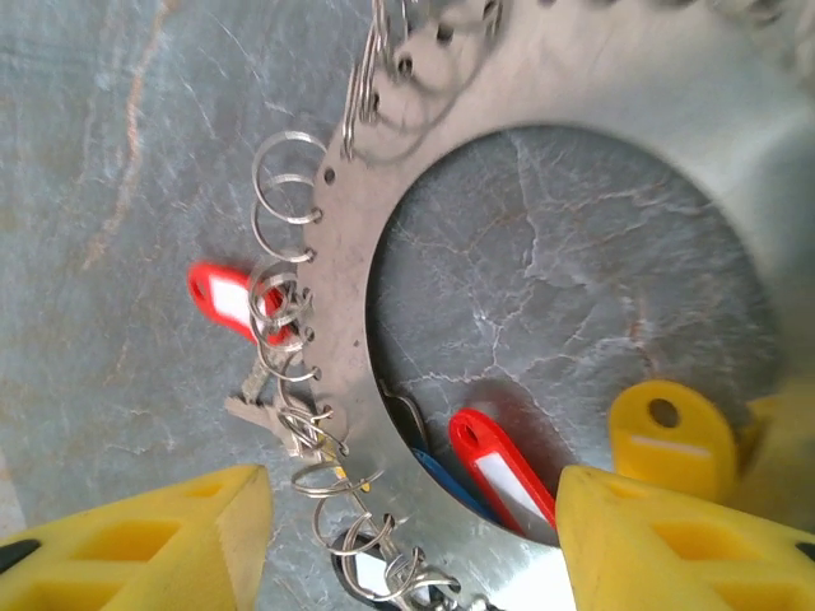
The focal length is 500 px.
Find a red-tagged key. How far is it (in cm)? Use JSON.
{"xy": [485, 448], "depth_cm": 11.6}
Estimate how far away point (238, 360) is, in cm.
18.3
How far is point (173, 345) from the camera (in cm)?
21.2
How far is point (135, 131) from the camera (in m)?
0.193
